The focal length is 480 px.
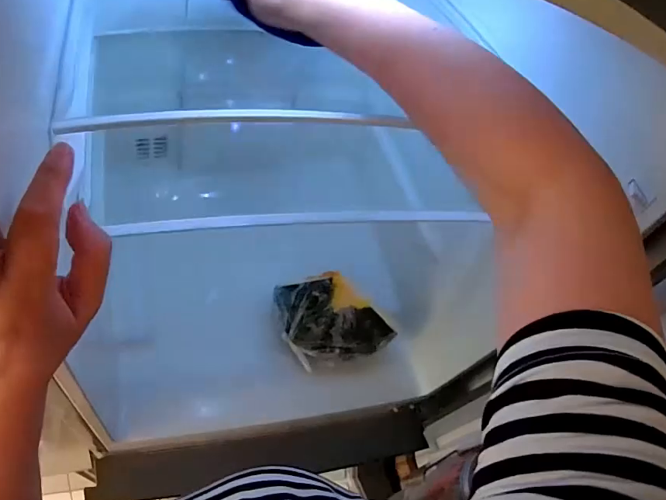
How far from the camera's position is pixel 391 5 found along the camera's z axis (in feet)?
1.02

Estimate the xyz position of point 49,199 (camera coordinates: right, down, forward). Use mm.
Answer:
(-120, -26, 179)

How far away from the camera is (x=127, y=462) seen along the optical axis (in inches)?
21.17

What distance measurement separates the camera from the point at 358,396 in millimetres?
795

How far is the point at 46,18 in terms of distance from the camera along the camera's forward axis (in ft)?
1.01

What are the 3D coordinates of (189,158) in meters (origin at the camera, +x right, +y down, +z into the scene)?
(-0.238, -0.161, 0.781)

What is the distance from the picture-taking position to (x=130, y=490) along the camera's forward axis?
1.663 ft

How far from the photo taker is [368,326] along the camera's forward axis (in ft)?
2.09

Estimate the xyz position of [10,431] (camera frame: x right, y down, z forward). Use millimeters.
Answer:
(-176, 97, 204)

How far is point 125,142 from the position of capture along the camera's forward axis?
719 millimetres

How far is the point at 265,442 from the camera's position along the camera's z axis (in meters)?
0.59

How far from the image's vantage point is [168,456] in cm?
55.3
